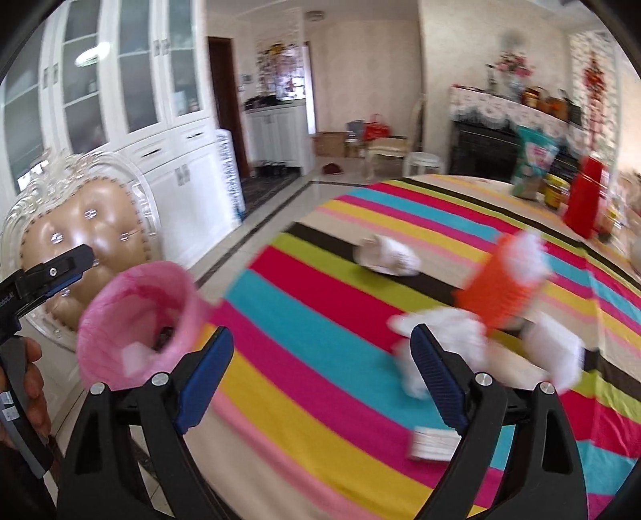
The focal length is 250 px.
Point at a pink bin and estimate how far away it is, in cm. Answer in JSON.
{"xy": [136, 324], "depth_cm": 37.6}
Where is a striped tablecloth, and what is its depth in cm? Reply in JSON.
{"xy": [321, 360], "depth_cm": 25.7}
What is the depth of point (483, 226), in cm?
45.9
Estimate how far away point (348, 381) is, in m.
0.235
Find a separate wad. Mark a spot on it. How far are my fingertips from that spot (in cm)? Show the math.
Where the fingertips would meet: pixel (324, 331), depth ≈ 12.9 cm
Separate wad: pixel (387, 260), depth ≈ 33.0 cm
Forward = object depth - fingertip depth = 33.0 - 12.9 = 20.1 cm
Right of the fingertips ≈ 8.7 cm
Down from the fingertips ≈ -4.1 cm
Straight-line distance = √(forward² + right² + down²) = √(20.1² + 8.7² + (-4.1)²) = 22.3 cm
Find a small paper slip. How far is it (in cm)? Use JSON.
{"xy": [435, 438], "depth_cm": 16.0}
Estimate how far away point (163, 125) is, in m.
1.139
